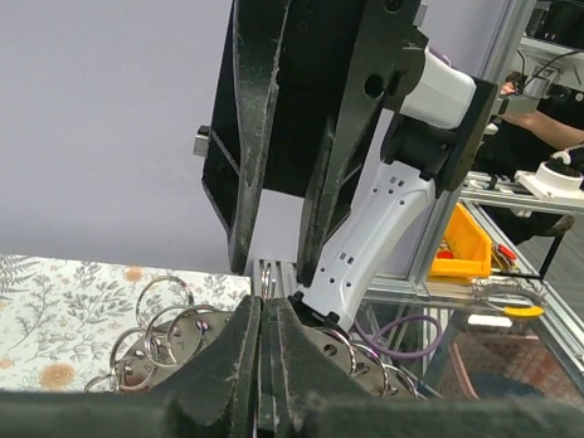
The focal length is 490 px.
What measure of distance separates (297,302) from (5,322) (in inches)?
15.95

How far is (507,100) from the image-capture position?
0.92 metres

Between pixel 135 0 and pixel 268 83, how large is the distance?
563 mm

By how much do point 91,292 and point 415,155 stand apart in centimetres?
50.0

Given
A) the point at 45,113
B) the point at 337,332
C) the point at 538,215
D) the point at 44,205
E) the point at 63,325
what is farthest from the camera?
the point at 538,215

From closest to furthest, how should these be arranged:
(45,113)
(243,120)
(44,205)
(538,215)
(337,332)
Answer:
1. (243,120)
2. (337,332)
3. (45,113)
4. (44,205)
5. (538,215)

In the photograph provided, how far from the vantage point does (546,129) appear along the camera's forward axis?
1360 millimetres

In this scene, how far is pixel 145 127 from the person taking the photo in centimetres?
73.6

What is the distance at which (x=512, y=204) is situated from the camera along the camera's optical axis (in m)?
1.33

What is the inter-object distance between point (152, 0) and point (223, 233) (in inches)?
14.50

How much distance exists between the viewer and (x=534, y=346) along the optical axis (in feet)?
2.68

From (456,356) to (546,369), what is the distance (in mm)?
153

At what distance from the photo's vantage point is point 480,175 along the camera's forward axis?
4.705 feet

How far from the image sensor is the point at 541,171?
54.27 inches

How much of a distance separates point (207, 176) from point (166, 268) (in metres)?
0.66

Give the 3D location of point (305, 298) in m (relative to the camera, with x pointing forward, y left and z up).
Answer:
(0.531, -0.014, -0.087)

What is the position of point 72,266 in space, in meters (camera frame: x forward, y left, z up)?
(0.760, 0.350, -0.075)

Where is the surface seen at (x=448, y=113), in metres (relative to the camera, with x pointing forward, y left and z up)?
(0.497, -0.155, 0.104)

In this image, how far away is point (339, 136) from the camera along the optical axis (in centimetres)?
18.5

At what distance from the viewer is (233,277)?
2.679 ft

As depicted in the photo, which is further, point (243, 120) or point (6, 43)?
point (6, 43)

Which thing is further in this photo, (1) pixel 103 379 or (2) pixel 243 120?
(1) pixel 103 379

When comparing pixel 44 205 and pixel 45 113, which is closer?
pixel 45 113
